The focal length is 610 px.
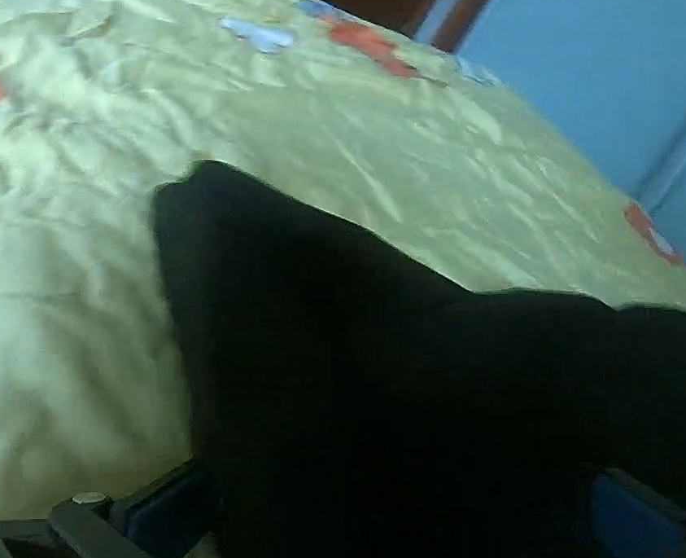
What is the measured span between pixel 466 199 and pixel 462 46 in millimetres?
1303

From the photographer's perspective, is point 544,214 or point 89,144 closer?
point 89,144

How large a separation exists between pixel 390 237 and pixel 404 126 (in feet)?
0.480

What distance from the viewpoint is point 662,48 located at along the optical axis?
3.112 feet

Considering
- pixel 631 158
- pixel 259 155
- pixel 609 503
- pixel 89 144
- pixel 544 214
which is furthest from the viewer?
pixel 631 158

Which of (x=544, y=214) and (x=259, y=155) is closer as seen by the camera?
(x=259, y=155)

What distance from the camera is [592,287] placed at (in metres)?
0.316

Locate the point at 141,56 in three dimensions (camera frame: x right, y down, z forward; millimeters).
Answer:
(-105, -114, 286)

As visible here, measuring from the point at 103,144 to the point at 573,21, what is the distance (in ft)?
3.974

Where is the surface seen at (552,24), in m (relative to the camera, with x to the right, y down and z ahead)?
(0.448, -0.576, 1.210)

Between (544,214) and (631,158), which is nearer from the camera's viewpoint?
(544,214)

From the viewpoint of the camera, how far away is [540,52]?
122.8 cm

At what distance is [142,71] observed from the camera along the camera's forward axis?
0.898 feet

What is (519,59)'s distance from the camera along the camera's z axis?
4.206ft

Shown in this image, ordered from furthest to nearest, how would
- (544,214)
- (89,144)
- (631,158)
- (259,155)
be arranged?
(631,158), (544,214), (259,155), (89,144)

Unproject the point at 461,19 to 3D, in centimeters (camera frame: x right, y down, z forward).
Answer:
(29.0, -67.9, 145.7)

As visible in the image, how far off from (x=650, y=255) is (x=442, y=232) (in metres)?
0.238

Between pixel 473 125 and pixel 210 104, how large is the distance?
9.27 inches

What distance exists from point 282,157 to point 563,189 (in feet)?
0.843

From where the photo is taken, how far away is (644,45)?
982 millimetres

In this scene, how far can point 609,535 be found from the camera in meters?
0.114

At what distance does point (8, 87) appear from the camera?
0.697ft

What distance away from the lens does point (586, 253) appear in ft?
1.167
